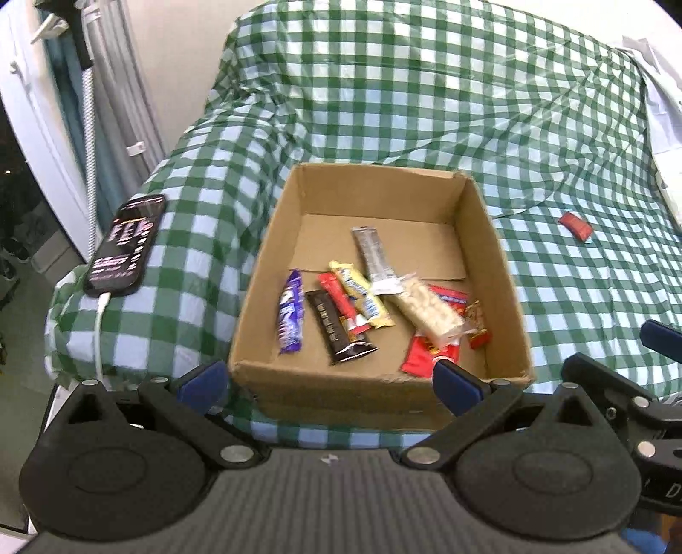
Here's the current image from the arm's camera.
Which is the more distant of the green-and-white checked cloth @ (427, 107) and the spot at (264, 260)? the green-and-white checked cloth @ (427, 107)
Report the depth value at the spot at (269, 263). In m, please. 0.355 m
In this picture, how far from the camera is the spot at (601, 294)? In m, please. 0.411 m
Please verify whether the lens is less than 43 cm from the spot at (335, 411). yep
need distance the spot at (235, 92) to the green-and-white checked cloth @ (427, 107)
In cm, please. 43.6 cm
